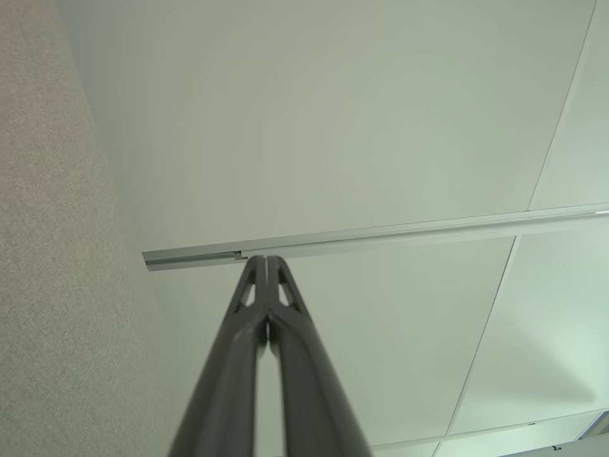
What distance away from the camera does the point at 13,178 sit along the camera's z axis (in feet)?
0.620

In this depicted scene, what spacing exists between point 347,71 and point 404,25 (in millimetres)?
132

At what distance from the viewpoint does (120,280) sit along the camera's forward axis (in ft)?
1.081

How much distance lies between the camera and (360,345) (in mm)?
990

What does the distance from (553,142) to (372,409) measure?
997 mm

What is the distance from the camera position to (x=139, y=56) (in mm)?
552

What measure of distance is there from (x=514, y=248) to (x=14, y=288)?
1073 mm

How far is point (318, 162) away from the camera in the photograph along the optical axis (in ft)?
2.345

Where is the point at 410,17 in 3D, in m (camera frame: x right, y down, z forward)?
(0.201, -0.401, 0.620)

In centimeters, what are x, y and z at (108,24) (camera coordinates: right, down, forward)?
(-34.2, -36.0, 51.8)

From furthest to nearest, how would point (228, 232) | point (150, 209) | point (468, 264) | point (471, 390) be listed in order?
point (471, 390) → point (468, 264) → point (228, 232) → point (150, 209)

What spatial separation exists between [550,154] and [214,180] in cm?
81.6

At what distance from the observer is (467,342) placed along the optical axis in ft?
3.497

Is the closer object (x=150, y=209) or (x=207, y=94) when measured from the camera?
(x=207, y=94)

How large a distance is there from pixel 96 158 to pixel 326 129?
473 mm

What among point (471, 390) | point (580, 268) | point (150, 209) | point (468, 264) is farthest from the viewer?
point (471, 390)

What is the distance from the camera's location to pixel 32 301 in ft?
0.619

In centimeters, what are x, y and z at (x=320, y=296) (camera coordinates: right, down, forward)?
(4.3, 19.2, 88.4)

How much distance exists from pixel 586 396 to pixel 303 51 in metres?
1.734

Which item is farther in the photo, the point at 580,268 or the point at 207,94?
the point at 580,268

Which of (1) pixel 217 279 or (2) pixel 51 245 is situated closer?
(2) pixel 51 245

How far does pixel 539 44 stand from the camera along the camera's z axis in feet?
2.261

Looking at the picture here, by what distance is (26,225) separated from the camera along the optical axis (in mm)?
194
